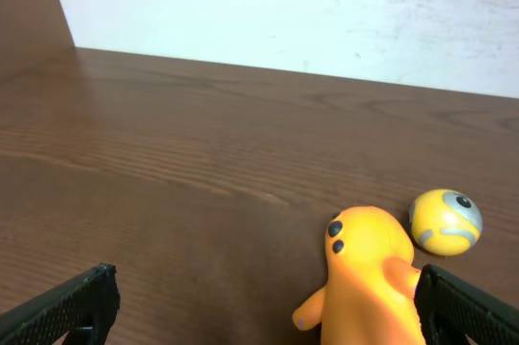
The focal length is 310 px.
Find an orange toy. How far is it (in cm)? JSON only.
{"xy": [362, 305], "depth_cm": 18.8}
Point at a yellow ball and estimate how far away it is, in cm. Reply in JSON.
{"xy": [444, 213], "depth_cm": 25.5}
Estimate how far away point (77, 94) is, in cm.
50.3
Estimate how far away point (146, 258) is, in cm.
27.3
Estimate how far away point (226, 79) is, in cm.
56.0
